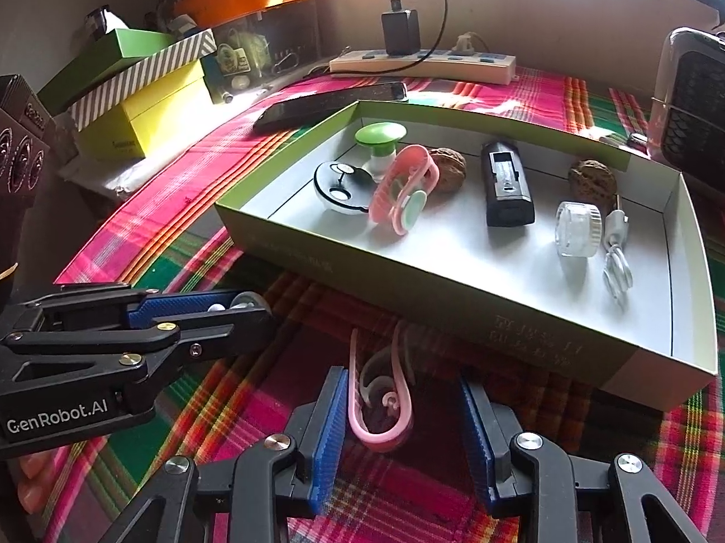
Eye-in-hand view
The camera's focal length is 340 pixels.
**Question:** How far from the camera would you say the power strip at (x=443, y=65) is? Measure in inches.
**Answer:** Around 14.2 inches.

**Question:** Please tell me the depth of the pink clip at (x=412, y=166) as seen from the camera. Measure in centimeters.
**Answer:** Somewhere near 17.7 centimeters.

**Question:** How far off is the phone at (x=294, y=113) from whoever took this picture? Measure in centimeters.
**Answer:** 30.8 centimeters.

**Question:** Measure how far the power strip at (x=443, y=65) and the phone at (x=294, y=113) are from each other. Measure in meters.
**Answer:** Straight line: 0.197 meters.

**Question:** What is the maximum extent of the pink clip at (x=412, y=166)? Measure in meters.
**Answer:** It comes to about 0.045 meters.

